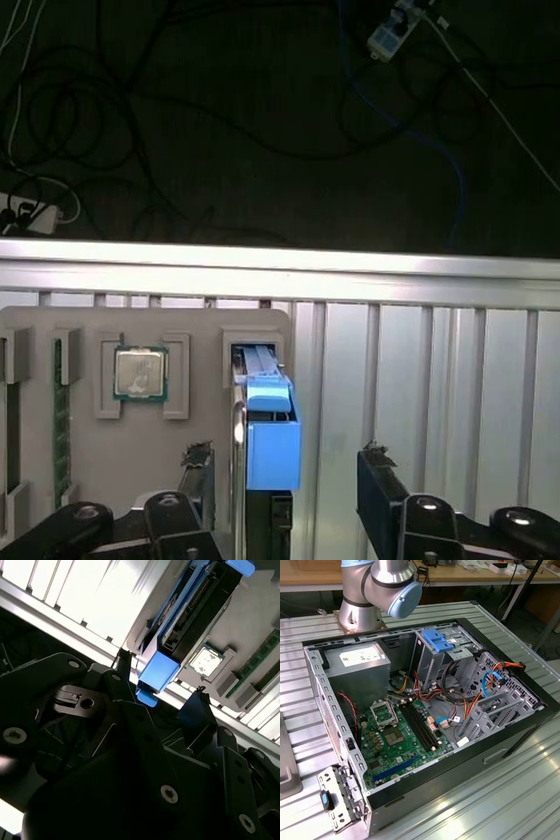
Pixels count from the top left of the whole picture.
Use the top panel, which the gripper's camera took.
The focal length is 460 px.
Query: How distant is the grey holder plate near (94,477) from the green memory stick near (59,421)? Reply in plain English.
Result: The Euclidean distance from the green memory stick near (59,421) to the grey holder plate near (94,477) measures 5.2 centimetres.
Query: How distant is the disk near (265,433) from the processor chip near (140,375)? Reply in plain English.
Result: The Euclidean distance from the processor chip near (140,375) to the disk near (265,433) measures 15.7 centimetres.
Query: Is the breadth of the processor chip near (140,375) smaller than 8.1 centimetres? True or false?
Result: True
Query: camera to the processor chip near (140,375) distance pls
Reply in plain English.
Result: As far as I can tell, the processor chip near (140,375) is 31.1 centimetres from the camera.
